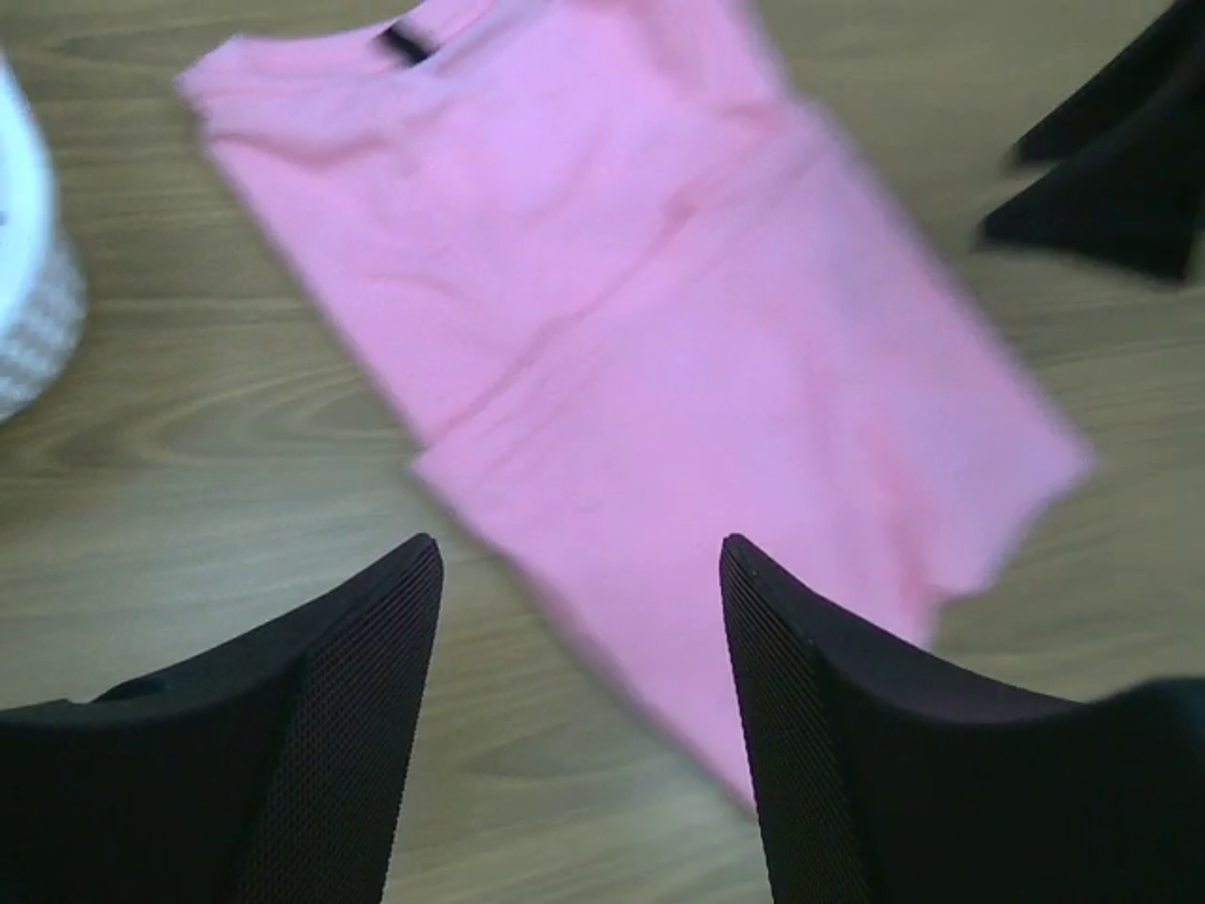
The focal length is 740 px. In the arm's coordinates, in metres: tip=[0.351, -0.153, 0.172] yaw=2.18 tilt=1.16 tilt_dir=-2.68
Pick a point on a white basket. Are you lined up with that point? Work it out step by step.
White basket: pixel (44, 296)
Where the gripper would land if it went straight down: (474, 596)
Offset right in the picture ≈ -0.143 m
Offset up in the picture ≈ 0.087 m
Picture right, in the arm's axes = (cos(yaw), sin(yaw)) = (cos(2.18), sin(2.18)) = (-0.572, 0.820)
Picture up, in the arm's axes = (-sin(yaw), cos(yaw)) = (-0.820, -0.572)
Move = offset right × picture right + offset up × picture up = -0.143 × (-0.572, 0.820) + 0.087 × (-0.820, -0.572) = (0.010, -0.167) m
Goal = tip + move = (0.351, -0.153) + (0.010, -0.167) = (0.361, -0.320) m
Distance to move = √(0.010² + (-0.167)²) = 0.167 m
Lined up (within 0.02 m)? 0.167 ≥ 0.02, so no
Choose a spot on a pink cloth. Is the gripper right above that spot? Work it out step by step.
Pink cloth: pixel (654, 321)
Where the gripper would land if it went straight down: (474, 596)
Offset right in the picture ≈ 0.074 m
Offset up in the picture ≈ 0.122 m
Picture right, in the arm's axes = (cos(yaw), sin(yaw)) = (cos(2.18), sin(2.18)) = (-0.572, 0.820)
Picture up, in the arm's axes = (-sin(yaw), cos(yaw)) = (-0.820, -0.572)
Move = offset right × picture right + offset up × picture up = 0.074 × (-0.572, 0.820) + 0.122 × (-0.820, -0.572) = (-0.142, -0.009) m
Goal = tip + move = (0.351, -0.153) + (-0.142, -0.009) = (0.209, -0.162) m
Distance to move = √((-0.142)² + (-0.009)²) = 0.142 m
Lined up (within 0.02 m)? 0.142 ≥ 0.02, so no
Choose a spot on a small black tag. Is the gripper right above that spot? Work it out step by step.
Small black tag: pixel (403, 42)
Where the gripper would land if it went straight down: (474, 596)
Offset right in the picture ≈ -0.043 m
Offset up in the picture ≈ 0.243 m
Picture right, in the arm's axes = (cos(yaw), sin(yaw)) = (cos(2.18), sin(2.18)) = (-0.572, 0.820)
Picture up, in the arm's axes = (-sin(yaw), cos(yaw)) = (-0.820, -0.572)
Move = offset right × picture right + offset up × picture up = -0.043 × (-0.572, 0.820) + 0.243 × (-0.820, -0.572) = (-0.175, -0.174) m
Goal = tip + move = (0.351, -0.153) + (-0.175, -0.174) = (0.176, -0.327) m
Distance to move = √((-0.175)² + (-0.174)²) = 0.247 m
Lined up (within 0.02 m)? 0.247 ≥ 0.02, so no
